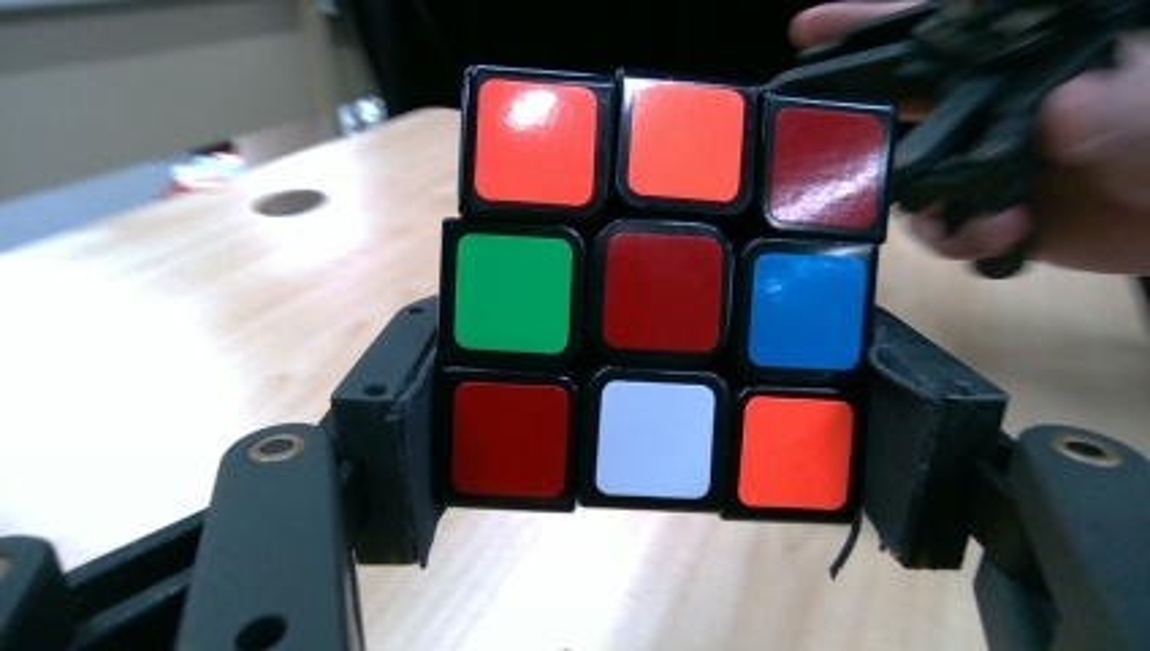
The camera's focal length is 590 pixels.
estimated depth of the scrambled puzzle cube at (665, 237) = 8.3 cm.
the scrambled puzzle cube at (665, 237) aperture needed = 6.2 cm.
